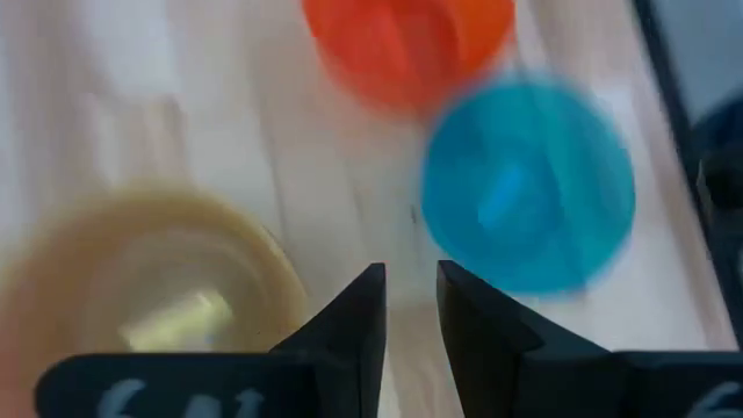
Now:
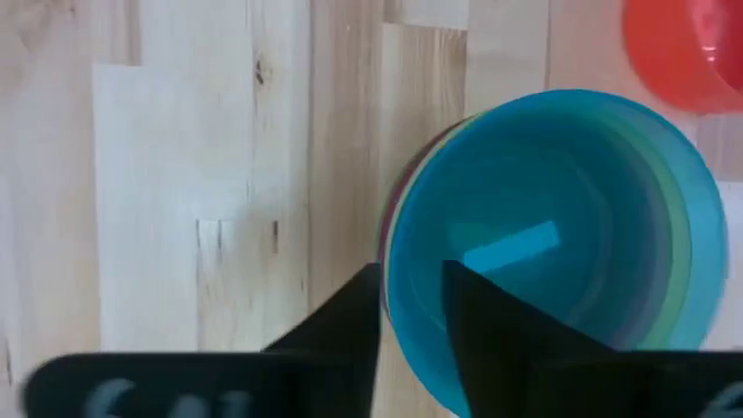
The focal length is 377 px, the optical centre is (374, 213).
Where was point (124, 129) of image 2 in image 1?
out of view
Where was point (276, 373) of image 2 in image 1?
on the gripper
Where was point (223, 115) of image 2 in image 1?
out of view
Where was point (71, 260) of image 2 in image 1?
out of view
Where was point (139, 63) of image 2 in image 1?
out of view
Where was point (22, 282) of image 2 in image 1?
out of view
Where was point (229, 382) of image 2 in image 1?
on the gripper
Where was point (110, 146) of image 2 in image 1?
out of view
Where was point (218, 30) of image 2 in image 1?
out of view
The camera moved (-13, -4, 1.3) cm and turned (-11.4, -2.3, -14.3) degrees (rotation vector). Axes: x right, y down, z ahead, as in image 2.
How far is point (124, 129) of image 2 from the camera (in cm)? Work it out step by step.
Match in image 1: out of view, so can't triangulate
Estimated depth ≈ 17.1 cm
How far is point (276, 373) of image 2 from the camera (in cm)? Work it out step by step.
Match in image 1: it moves with the camera, so can't triangulate
Estimated depth ≈ 3.5 cm
